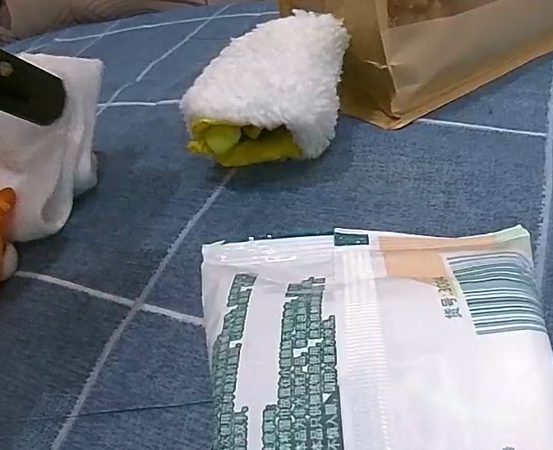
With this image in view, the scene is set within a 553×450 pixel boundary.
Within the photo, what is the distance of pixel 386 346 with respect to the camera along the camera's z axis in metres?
0.099

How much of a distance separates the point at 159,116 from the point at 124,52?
0.140 m

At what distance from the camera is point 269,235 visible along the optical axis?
0.178 meters

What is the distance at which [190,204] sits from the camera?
0.203 m

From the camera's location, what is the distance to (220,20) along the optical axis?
14.40 inches

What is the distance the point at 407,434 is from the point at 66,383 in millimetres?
115

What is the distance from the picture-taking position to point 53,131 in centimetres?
20.1

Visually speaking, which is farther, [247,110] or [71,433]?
[247,110]

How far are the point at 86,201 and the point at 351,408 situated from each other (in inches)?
6.87

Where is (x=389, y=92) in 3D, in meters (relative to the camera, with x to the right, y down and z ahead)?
(0.045, -0.056, 0.205)

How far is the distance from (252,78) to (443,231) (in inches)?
3.41

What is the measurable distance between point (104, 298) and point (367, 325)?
0.107 meters

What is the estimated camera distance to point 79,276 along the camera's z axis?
0.187 m

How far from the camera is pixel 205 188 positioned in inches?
8.20

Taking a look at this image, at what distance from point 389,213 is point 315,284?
0.061 meters

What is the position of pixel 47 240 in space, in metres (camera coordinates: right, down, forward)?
(-0.103, 0.003, 0.210)

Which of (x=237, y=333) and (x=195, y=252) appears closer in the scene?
(x=237, y=333)

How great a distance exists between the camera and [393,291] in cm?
11.4

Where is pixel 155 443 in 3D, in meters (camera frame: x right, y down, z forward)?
(-0.036, 0.057, 0.127)

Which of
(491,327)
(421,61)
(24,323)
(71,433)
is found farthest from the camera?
(421,61)

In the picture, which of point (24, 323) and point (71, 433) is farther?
point (24, 323)

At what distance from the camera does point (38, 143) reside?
0.200 metres

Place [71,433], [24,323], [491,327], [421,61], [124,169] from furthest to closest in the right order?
[124,169], [421,61], [24,323], [71,433], [491,327]
